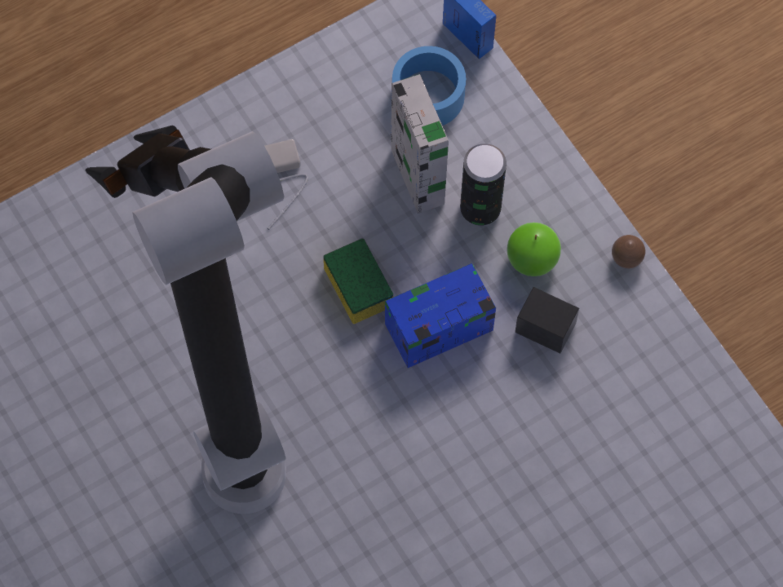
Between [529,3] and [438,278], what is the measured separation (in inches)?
42.67

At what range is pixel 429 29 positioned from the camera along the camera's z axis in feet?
9.615

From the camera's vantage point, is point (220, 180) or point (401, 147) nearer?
point (220, 180)

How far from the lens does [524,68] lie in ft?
11.865

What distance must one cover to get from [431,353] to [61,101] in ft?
3.655

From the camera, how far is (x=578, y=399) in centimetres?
272.1

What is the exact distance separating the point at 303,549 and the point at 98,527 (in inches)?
9.84

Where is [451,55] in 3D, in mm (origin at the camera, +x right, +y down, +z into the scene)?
(78, -312, 2860)

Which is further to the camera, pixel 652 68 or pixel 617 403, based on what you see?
pixel 652 68

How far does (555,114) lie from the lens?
3.583m

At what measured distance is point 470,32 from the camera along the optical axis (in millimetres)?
2877

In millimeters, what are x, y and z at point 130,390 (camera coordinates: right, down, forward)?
(-325, 121, 2722)

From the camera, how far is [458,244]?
9.201 ft

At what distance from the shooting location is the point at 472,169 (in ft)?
8.850

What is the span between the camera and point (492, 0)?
3668 mm

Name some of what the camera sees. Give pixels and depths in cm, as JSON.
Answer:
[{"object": "sponge", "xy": [357, 280], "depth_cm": 274.1}]

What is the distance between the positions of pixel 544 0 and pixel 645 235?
45.9 cm
